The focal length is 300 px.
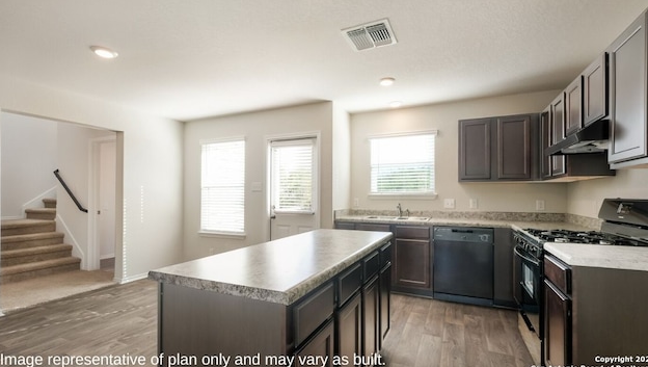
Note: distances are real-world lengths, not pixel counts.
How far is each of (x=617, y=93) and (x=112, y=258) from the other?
24.2 feet

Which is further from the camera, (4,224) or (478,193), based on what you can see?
(4,224)

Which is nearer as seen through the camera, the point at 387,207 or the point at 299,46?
the point at 299,46

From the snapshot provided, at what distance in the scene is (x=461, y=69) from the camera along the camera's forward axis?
10.2 ft

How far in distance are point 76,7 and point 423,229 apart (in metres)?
3.80

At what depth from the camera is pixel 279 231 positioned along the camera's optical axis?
14.9 ft

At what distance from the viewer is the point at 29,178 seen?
5973 millimetres

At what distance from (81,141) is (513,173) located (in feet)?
21.7

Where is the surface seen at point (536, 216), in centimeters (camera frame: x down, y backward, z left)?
(42, -379, -266)

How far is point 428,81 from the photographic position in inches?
136

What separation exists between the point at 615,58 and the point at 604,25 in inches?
25.6

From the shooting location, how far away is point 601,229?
269 cm

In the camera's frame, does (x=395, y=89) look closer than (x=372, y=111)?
Yes

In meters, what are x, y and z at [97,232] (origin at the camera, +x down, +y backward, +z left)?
(0.82, -5.11, 3.83)

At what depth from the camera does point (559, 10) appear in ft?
6.96

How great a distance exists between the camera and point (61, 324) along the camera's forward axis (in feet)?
9.79

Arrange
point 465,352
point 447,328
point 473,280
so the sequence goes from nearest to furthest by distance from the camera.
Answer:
1. point 465,352
2. point 447,328
3. point 473,280

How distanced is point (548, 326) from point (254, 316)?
6.43 feet

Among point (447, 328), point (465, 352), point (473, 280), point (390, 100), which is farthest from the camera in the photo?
point (390, 100)

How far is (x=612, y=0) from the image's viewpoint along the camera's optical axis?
200cm

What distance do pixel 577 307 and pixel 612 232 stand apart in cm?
143

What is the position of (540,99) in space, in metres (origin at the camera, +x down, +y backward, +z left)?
(-1.05, -3.78, -2.69)

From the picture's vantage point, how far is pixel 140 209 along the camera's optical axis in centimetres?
463
